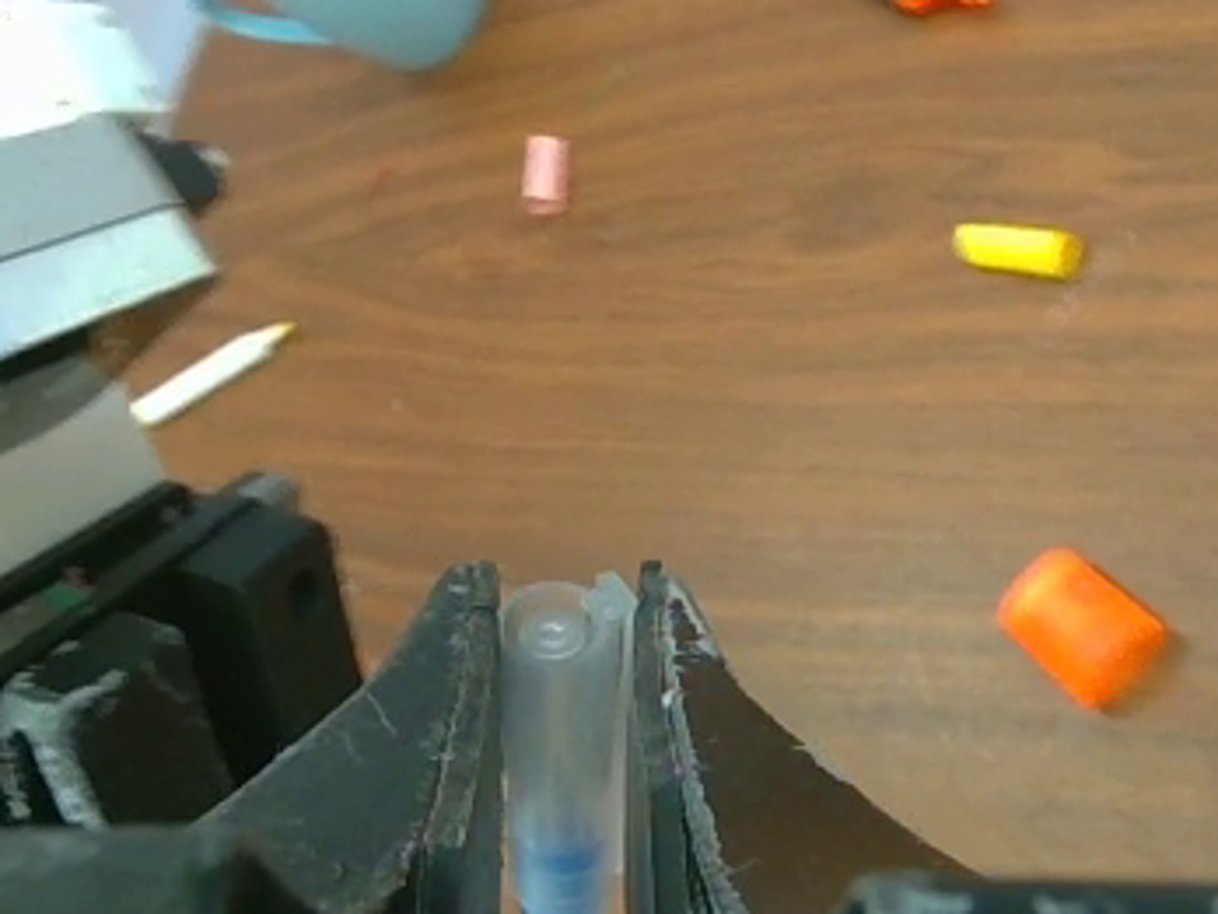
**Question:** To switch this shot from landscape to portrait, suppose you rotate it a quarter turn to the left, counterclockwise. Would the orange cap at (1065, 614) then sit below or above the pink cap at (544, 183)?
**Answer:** above

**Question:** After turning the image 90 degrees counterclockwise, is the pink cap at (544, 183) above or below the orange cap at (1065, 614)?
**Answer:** below

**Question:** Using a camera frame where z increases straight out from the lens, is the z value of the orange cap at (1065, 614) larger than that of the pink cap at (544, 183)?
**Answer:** no

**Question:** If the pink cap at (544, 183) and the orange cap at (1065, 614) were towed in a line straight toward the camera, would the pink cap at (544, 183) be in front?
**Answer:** no

